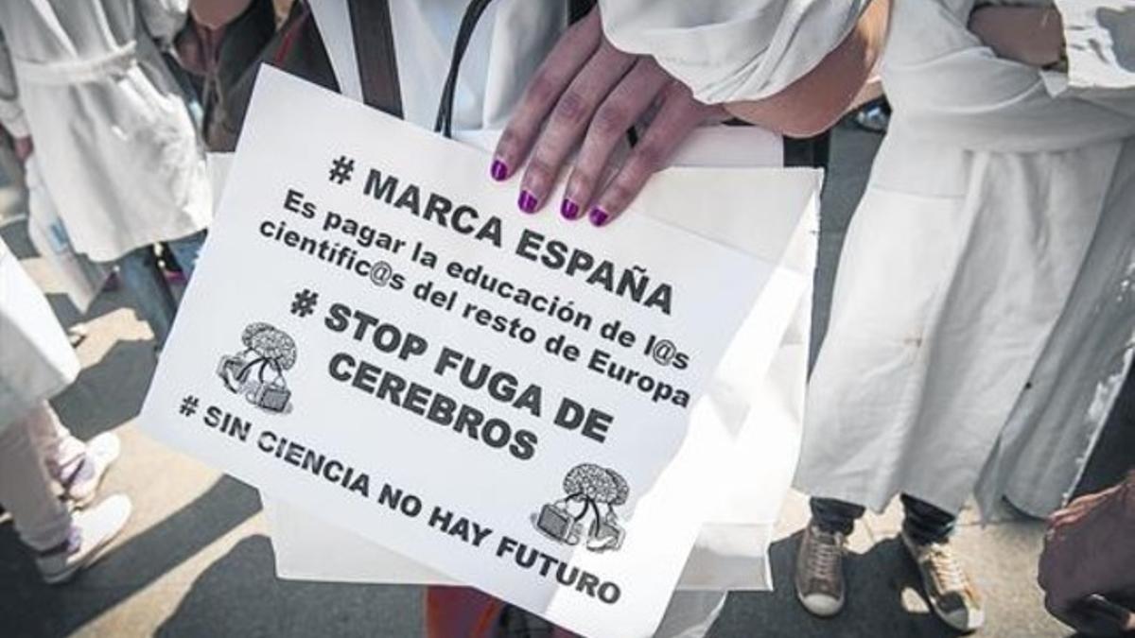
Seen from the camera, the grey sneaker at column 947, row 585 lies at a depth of 1.74 m.
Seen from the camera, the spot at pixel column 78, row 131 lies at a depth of 1.75 m.
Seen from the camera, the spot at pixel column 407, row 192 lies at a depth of 0.96 m.
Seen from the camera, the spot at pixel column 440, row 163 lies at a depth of 0.95 m.
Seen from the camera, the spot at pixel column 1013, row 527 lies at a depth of 1.89 m.
